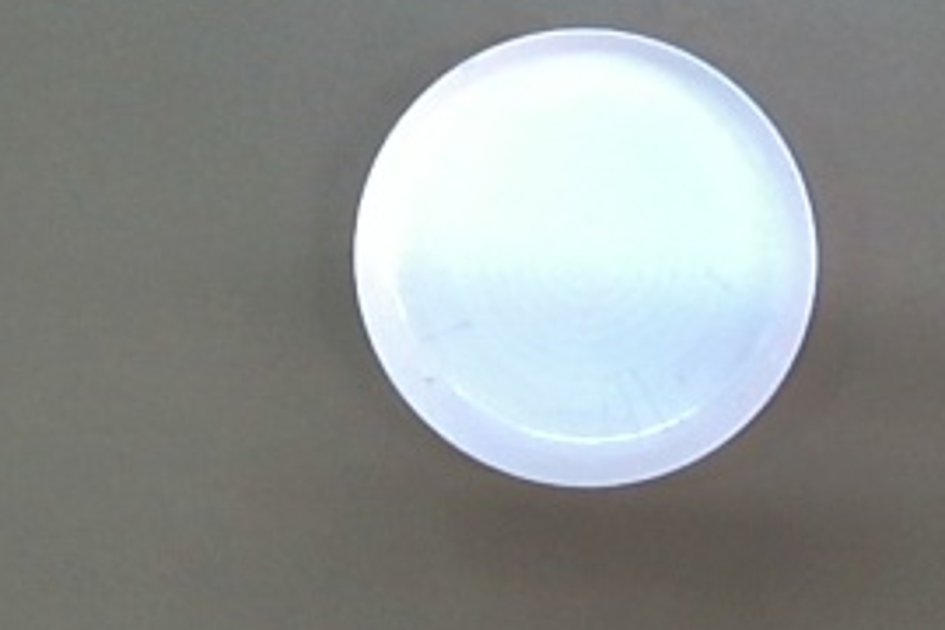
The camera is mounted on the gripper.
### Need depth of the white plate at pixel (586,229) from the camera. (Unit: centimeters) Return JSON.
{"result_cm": 54.8}

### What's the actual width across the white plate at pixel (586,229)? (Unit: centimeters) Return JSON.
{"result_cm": 18.4}

